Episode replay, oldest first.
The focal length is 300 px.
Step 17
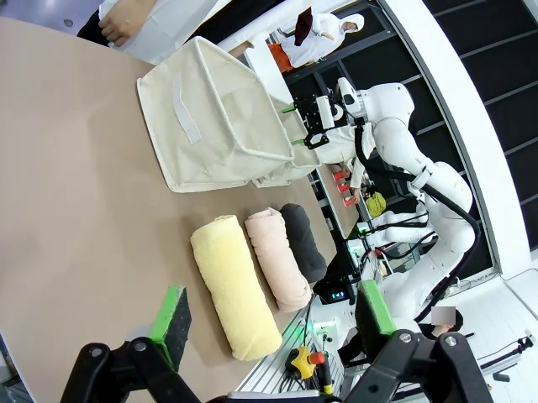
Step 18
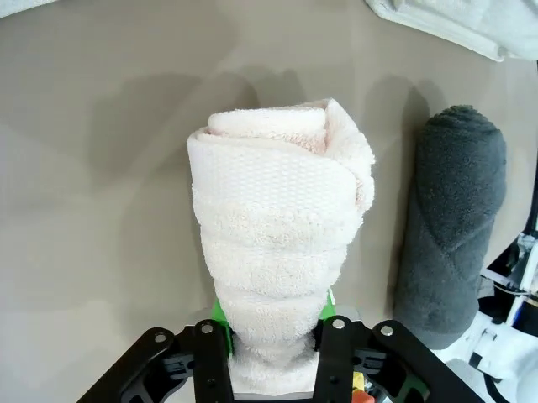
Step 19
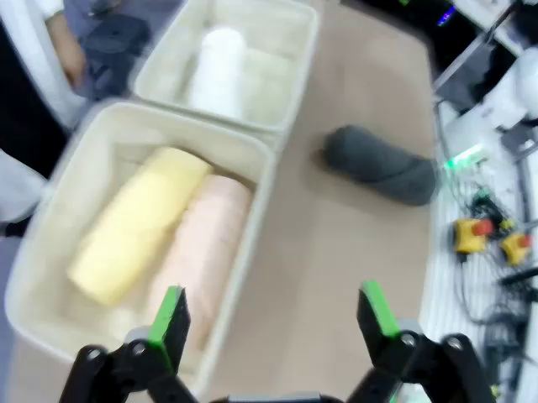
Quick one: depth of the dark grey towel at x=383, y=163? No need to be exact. About 45 cm
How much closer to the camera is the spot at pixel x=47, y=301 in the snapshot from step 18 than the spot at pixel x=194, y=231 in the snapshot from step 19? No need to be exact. 24 cm
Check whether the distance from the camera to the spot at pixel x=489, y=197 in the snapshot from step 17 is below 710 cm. Yes
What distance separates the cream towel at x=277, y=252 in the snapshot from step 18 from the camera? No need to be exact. About 10 cm
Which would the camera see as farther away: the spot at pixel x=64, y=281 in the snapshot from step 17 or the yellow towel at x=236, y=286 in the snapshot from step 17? The yellow towel at x=236, y=286 in the snapshot from step 17
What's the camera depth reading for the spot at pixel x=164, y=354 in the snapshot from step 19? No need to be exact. About 9 cm
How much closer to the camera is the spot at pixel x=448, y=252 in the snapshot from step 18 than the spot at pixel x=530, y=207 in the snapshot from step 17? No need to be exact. 321 cm
